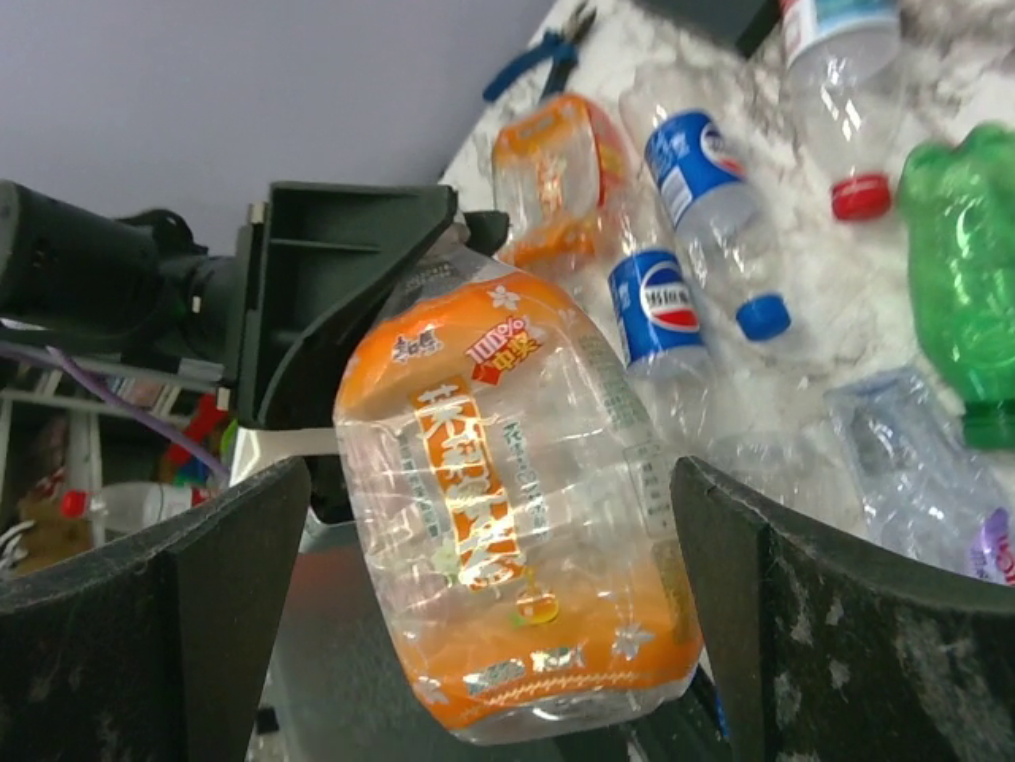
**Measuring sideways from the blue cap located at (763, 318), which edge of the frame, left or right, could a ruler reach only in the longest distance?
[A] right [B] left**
[B]

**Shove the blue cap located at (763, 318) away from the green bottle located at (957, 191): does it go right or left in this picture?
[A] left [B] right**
[A]

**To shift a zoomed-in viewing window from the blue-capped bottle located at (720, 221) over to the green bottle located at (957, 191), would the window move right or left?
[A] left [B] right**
[B]

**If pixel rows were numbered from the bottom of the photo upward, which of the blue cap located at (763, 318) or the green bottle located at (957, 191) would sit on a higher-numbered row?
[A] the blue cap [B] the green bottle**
[B]

